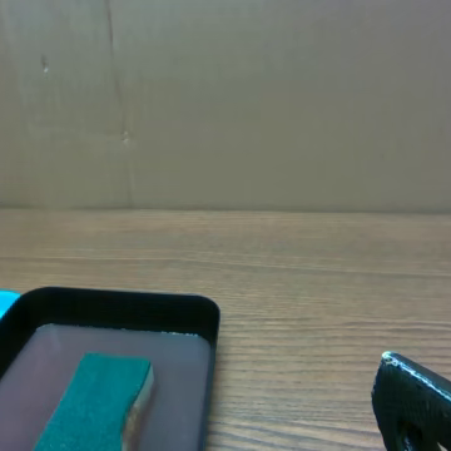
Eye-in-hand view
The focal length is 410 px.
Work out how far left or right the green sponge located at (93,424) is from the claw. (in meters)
left 0.054 m

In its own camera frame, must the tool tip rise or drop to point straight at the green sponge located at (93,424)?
down

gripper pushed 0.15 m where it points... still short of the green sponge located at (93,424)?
no

